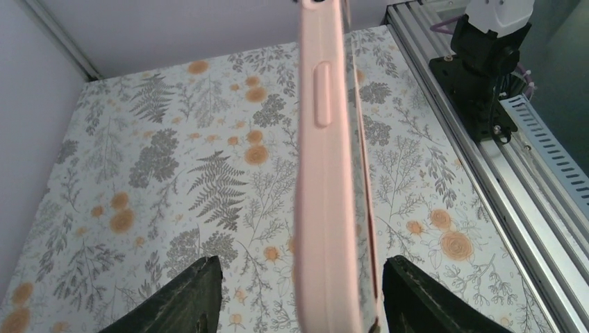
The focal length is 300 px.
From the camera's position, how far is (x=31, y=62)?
0.564 m

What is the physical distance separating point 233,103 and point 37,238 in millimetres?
395

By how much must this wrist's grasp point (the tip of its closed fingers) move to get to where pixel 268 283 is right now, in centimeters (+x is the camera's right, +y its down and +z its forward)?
(-3.8, 12.3, 30.6)

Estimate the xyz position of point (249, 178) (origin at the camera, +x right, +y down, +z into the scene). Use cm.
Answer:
(-7.5, 2.1, 49.3)

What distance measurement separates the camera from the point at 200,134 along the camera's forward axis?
557 mm

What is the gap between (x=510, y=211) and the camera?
412 millimetres

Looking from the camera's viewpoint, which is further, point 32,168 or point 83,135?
point 83,135

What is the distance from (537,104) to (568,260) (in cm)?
26.7

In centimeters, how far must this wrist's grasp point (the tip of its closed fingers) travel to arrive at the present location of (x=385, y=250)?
34.3

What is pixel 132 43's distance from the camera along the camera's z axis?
684 millimetres

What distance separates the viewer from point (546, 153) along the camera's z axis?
0.452 m

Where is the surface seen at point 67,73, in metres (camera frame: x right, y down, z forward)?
(-0.499, -0.202, 0.648)

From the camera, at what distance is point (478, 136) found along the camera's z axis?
0.474m

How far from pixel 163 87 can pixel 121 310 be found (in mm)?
441

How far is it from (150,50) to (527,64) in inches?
31.28

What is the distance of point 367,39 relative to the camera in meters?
0.653

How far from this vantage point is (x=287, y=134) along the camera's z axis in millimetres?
535

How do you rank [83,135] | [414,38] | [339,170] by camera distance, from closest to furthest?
[339,170] → [83,135] → [414,38]

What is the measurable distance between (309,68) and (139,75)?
0.721 m

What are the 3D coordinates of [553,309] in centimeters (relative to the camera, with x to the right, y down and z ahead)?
(30.3, 16.9, 35.0)

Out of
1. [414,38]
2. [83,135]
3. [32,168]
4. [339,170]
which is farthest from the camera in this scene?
[414,38]

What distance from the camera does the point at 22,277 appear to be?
44.4cm

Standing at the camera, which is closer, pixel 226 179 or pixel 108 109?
pixel 226 179

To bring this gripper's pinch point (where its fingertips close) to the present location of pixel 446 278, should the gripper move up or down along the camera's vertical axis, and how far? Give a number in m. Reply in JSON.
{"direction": "down", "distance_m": 0.109}

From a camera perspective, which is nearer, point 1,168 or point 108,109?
point 1,168

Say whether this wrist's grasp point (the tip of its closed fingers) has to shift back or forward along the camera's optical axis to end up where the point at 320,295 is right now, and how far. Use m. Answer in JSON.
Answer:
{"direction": "back", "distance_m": 0.041}

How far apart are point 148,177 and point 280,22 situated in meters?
0.458
